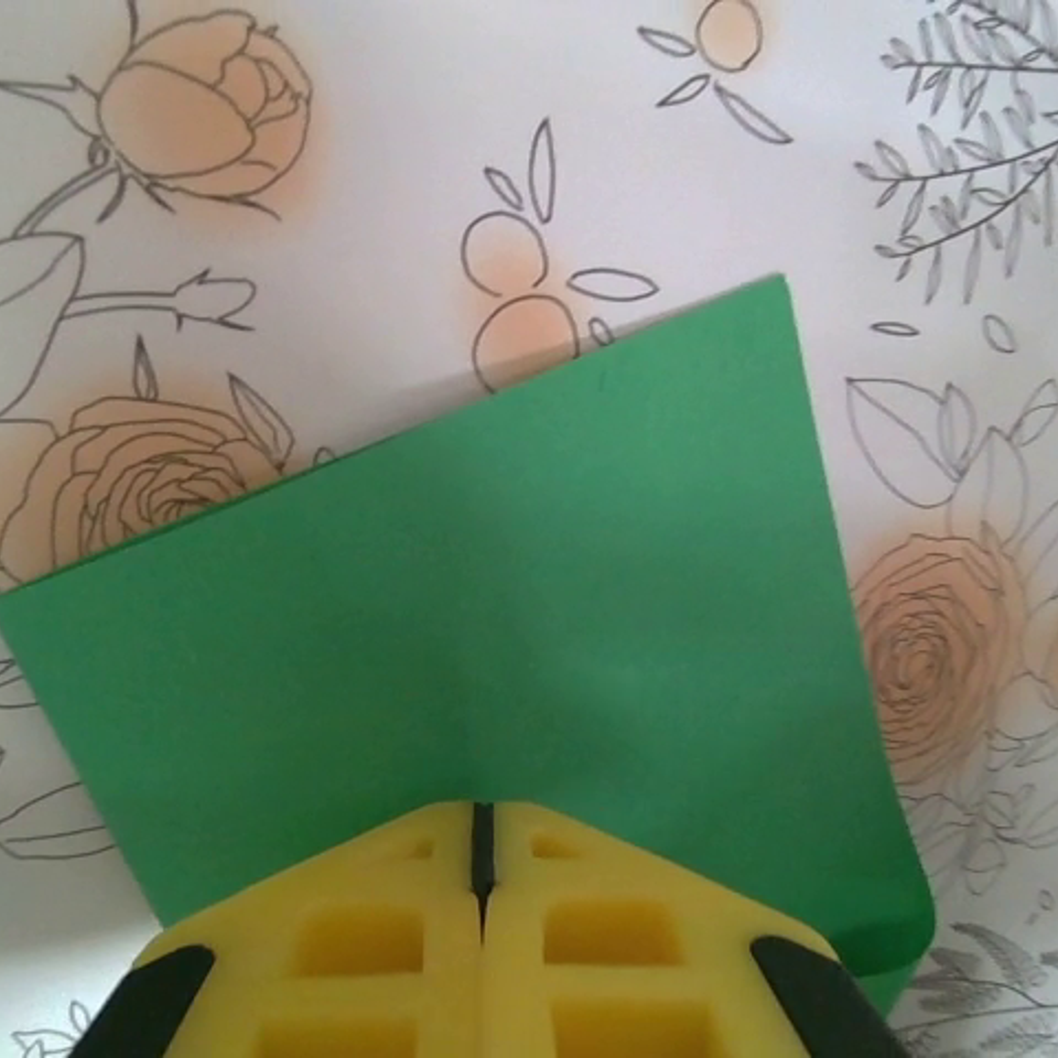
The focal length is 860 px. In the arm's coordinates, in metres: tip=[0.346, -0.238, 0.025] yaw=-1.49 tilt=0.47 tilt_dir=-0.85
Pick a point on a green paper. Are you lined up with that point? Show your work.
Green paper: pixel (563, 596)
Spot straight below the gripper: (454, 809)
Offset right in the picture ~ 0.014 m
Offset up in the picture ~ 0.025 m
Picture right, in the arm's axes = (cos(yaw), sin(yaw)) = (cos(-1.49), sin(-1.49)) = (0.081, -0.997)
Picture up, in the arm's axes = (-sin(yaw), cos(yaw)) = (0.997, 0.081)
Move = offset right * picture right + offset up * picture up = 0.014 * (0.081, -0.997) + 0.025 * (0.997, 0.081) = (0.026, -0.012) m
Target = tip + move = (0.346, -0.238) + (0.026, -0.012) = (0.372, -0.250) m
Length of the move = sqrt(0.026**2 + (-0.012)**2) = 0.029 m
Lined up (within 0.02 m)? 0.029 >= 0.02, so no
